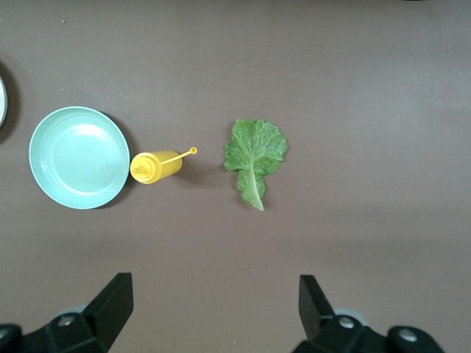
Input: Would the fingertips end up beyond the leaf if the gripper moved forward exactly 10 inches?
Output: no
Input: The leaf stays where it is. Does the yellow squeeze bottle need to be moved left or right to reach it?
Output: right
Input: In the camera frame, which vertical direction should the end effector take to avoid the yellow squeeze bottle: down or up?
Output: down
